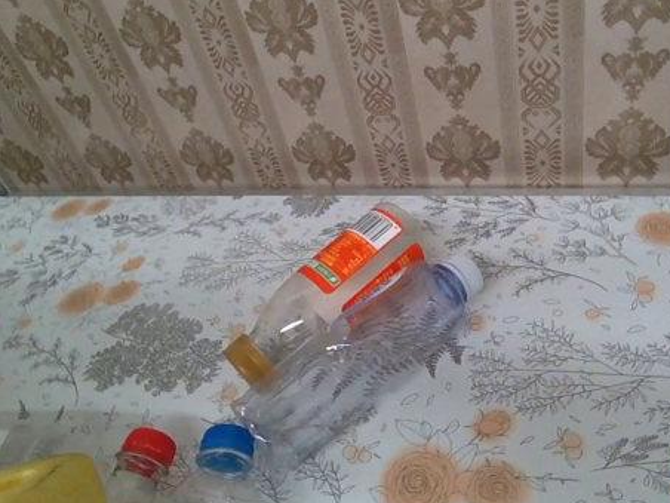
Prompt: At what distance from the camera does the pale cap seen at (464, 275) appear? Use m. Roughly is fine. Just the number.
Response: 0.39

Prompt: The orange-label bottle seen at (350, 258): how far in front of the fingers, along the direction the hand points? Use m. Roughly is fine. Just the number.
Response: 0.29

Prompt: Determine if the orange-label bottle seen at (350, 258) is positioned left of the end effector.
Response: yes

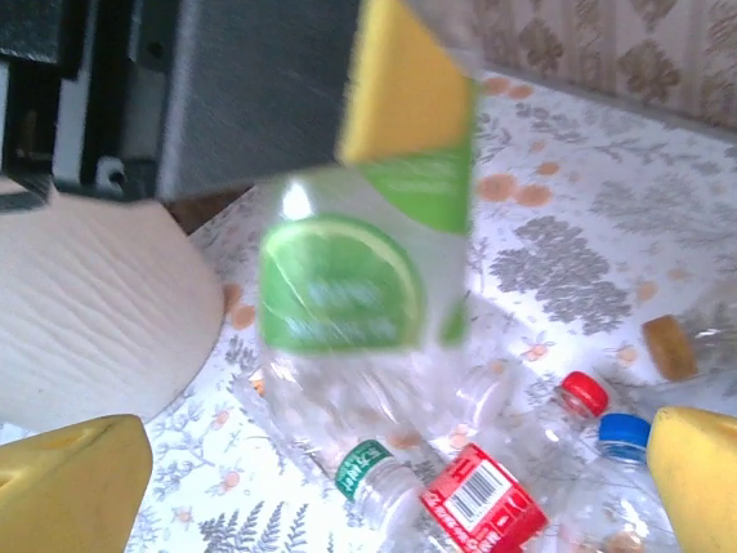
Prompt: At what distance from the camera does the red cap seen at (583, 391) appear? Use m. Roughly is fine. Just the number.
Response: 0.31

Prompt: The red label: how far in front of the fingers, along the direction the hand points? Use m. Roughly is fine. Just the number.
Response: 0.12

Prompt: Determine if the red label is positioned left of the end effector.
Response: no

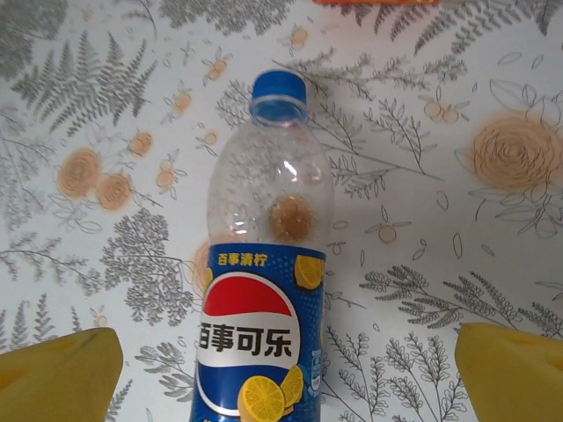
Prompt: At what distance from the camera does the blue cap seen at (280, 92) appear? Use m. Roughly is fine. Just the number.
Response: 0.18

